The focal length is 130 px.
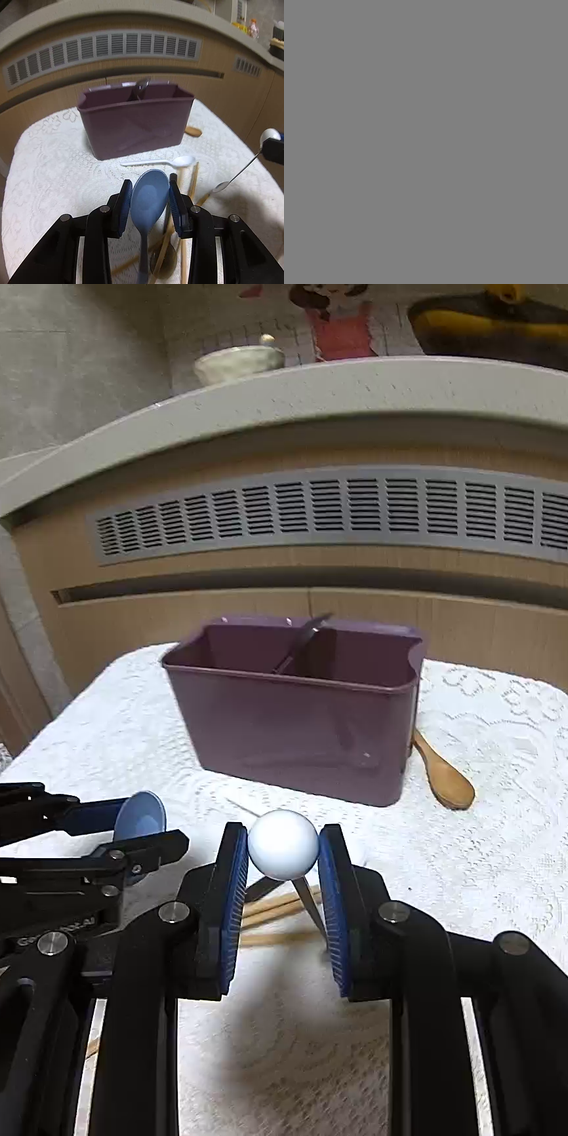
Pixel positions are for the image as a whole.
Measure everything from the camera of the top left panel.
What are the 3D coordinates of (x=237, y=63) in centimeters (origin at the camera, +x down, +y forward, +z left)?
(-33.9, 38.7, -39.5)

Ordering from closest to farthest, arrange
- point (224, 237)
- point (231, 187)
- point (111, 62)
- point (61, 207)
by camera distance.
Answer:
point (224, 237)
point (61, 207)
point (231, 187)
point (111, 62)

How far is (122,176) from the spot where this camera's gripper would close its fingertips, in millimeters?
94

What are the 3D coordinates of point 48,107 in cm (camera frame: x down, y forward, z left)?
(-10.3, 31.0, 27.2)

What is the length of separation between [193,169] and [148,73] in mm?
292

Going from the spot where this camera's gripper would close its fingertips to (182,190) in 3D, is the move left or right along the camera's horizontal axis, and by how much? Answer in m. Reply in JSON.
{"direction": "right", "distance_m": 0.057}

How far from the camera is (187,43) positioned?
0.307 metres

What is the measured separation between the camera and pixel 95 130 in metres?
0.191

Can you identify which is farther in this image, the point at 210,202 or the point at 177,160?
the point at 177,160

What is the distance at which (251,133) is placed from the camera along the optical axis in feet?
2.273

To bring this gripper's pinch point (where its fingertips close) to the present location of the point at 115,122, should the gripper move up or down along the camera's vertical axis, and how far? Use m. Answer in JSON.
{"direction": "up", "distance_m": 0.068}

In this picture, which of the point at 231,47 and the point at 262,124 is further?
the point at 262,124

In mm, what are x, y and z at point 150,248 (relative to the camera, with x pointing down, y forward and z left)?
(134, 131, -8)

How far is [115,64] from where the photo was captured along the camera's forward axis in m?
0.305

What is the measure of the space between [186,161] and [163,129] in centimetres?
7.4

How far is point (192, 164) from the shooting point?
234 mm

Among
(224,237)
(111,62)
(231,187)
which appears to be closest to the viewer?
(224,237)

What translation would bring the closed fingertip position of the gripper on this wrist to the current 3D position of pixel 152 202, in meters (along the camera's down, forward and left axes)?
(0.008, -0.029, -0.001)

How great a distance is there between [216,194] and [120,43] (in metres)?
0.389

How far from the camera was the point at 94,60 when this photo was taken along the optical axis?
27.9 centimetres

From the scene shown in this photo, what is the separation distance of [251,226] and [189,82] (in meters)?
0.440

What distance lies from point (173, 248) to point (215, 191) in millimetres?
118

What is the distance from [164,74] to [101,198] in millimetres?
365

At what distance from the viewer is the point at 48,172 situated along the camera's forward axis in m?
0.208

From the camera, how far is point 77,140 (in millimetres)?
275

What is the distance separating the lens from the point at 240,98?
0.529 meters

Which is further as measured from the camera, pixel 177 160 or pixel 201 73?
pixel 201 73
